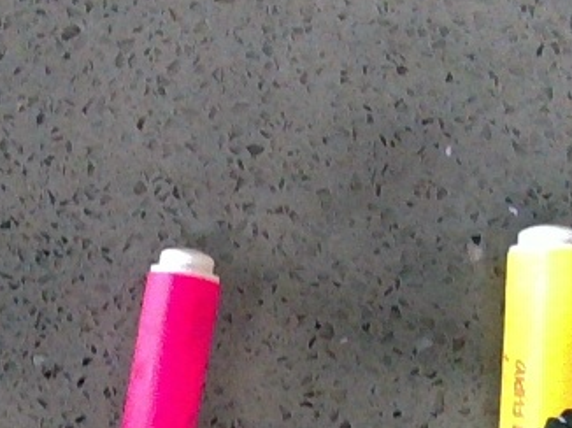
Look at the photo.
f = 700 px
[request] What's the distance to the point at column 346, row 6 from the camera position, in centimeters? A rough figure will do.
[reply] The depth is 17 cm.
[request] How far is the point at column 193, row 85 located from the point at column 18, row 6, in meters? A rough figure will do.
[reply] Close to 0.05 m.
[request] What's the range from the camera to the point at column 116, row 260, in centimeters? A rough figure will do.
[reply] 15 cm from the camera.
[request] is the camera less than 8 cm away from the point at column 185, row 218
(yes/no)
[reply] no
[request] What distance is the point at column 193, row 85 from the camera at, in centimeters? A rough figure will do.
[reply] About 16 cm from the camera.
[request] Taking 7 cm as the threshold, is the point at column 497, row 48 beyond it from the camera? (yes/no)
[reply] yes
